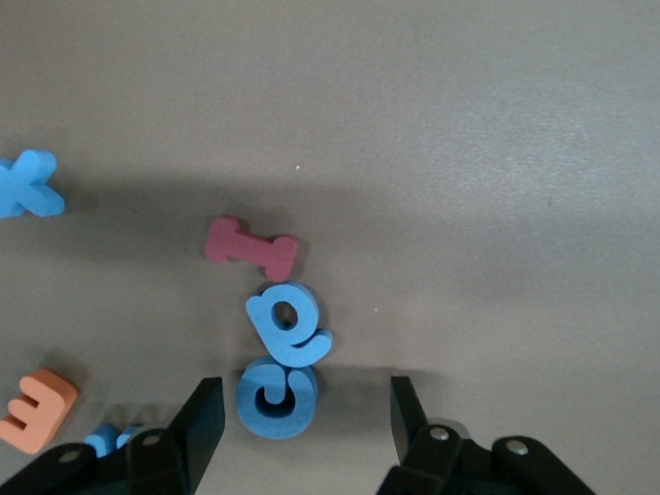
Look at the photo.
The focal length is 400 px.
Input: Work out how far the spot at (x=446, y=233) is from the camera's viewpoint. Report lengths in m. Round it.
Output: Around 0.15 metres
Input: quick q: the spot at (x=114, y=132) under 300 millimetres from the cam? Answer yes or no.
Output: Yes
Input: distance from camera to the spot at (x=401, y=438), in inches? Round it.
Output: Around 5 inches
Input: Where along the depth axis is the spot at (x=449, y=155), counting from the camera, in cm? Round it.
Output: Around 14 centimetres
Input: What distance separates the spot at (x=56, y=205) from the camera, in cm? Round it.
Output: Around 15 centimetres
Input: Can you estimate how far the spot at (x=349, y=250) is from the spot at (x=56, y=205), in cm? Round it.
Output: Around 11 centimetres
